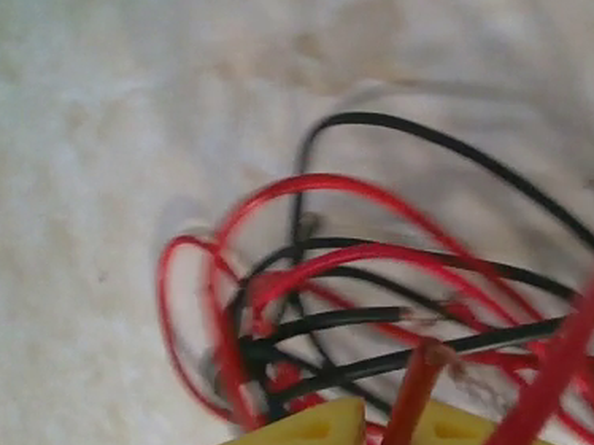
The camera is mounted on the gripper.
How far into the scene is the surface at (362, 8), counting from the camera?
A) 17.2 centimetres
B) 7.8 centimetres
A
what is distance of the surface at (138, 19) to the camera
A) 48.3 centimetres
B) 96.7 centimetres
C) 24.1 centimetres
C
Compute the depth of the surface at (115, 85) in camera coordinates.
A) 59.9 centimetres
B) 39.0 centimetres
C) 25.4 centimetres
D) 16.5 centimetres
C
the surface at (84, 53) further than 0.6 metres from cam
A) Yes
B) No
B
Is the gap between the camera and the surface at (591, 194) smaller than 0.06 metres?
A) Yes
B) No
B
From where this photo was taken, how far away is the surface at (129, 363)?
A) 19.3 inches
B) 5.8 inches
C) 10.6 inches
C
